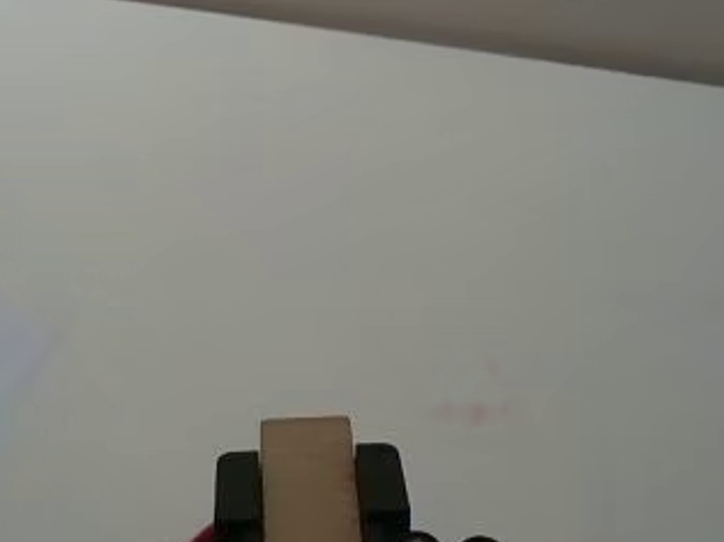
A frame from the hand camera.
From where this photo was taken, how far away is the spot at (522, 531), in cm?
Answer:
The spot at (522, 531) sits about 23 centimeters away.
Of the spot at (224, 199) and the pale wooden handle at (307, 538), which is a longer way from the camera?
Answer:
The spot at (224, 199), by depth.
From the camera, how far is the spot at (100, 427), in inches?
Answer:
Roughly 10 inches.
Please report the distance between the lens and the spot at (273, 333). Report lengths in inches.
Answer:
11 inches, roughly.
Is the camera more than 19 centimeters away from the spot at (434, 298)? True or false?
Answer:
True.
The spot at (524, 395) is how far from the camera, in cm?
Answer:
Maybe 26 centimeters.
